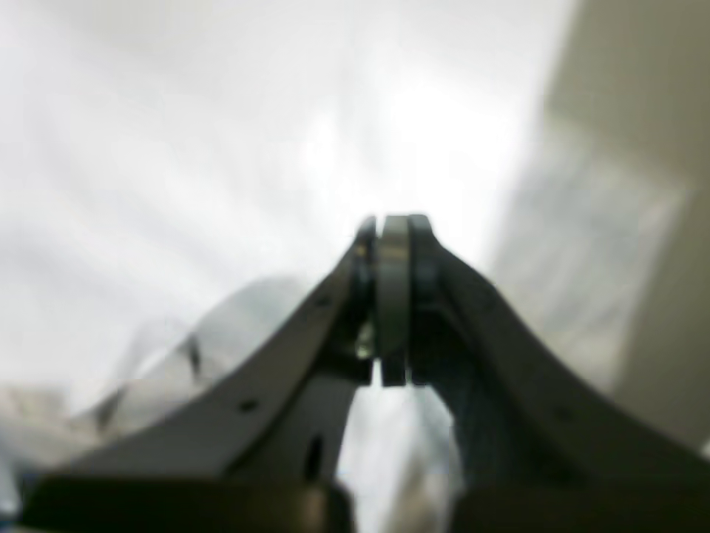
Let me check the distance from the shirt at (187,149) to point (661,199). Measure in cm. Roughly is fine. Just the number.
24
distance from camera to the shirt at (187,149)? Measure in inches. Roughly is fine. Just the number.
7
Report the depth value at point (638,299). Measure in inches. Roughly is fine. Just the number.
8
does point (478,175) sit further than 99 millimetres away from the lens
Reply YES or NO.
YES.
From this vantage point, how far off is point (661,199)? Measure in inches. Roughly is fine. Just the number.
8
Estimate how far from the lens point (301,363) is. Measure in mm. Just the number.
70
